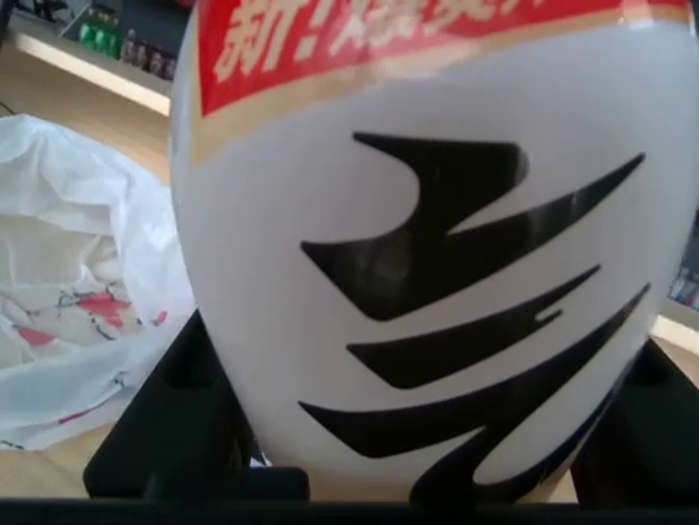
Let me know whether the bottle at (440, 248) is farther from the camera than 11cm. True or false? -> false
What is the distance between the bottle at (440, 248) and the point at (214, 290), measured point to point? -> 3.3cm
Does the point at (663, 426) appear deeper in the image than the point at (80, 411)? True or false? -> false
What's the straight distance from the point at (80, 411) over to the point at (402, 479)? -> 28.3cm
Give me the range from the camera to the point at (433, 187). -> 5.2cm
Estimate how far from the lens the point at (599, 393) is. -> 6.9cm
Guess how far the point at (214, 290) is from the lens. -> 6.7cm
depth from camera for the point at (402, 479) -> 7.2cm
